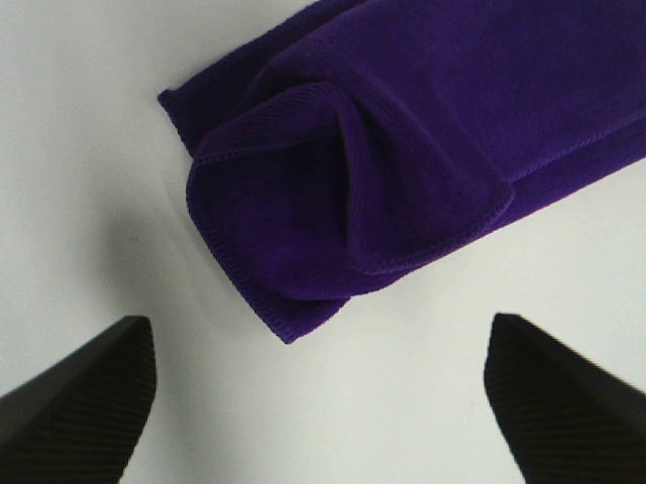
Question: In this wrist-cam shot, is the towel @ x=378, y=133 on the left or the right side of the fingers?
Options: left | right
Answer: right

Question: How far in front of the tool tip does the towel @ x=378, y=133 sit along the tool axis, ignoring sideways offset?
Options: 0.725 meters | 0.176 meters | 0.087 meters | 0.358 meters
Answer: 0.087 meters

